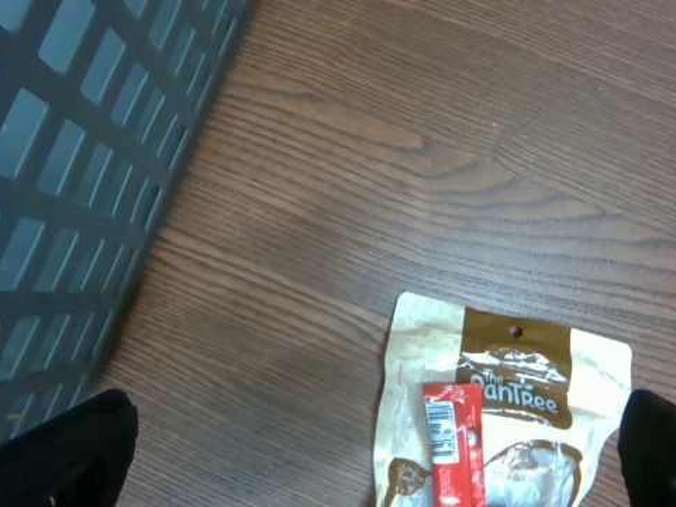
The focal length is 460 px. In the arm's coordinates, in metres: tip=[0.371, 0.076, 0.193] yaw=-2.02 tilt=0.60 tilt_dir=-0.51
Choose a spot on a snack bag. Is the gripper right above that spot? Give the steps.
Snack bag: at (552, 372)
Spot straight below the gripper: (357, 353)
Error right in the image: about 0.119 m
Error up in the image: about -0.010 m
Image right, in the arm's axes = (cos(yaw), sin(yaw)) = (cos(-2.02), sin(-2.02)) = (-0.434, -0.901)
Image up, in the arm's axes = (-sin(yaw), cos(yaw)) = (0.901, -0.434)
Move = error right * image right + error up * image up = 0.119 * (-0.434, -0.901) + (-0.010) * (0.901, -0.434) = (-0.061, -0.103) m
New position = tip + move = (0.371, 0.076) + (-0.061, -0.103) = (0.310, -0.027) m
Distance to move = sqrt((-0.061)^2 + (-0.103)^2) = 0.120 m
Lined up (within 0.02 m)? 0.120 >= 0.02, so no
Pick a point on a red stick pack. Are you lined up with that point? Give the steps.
Red stick pack: at (455, 400)
Spot straight below the gripper: (357, 353)
Error right in the image: about 0.056 m
Error up in the image: about -0.024 m
Image right, in the arm's axes = (cos(yaw), sin(yaw)) = (cos(-2.02), sin(-2.02)) = (-0.434, -0.901)
Image up, in the arm's axes = (-sin(yaw), cos(yaw)) = (0.901, -0.434)
Move = error right * image right + error up * image up = 0.056 * (-0.434, -0.901) + (-0.024) * (0.901, -0.434) = (-0.046, -0.040) m
New position = tip + move = (0.371, 0.076) + (-0.046, -0.040) = (0.325, 0.036) m
Distance to move = sqrt((-0.046)^2 + (-0.040)^2) = 0.061 m
Lined up (within 0.02 m)? 0.061 >= 0.02, so no
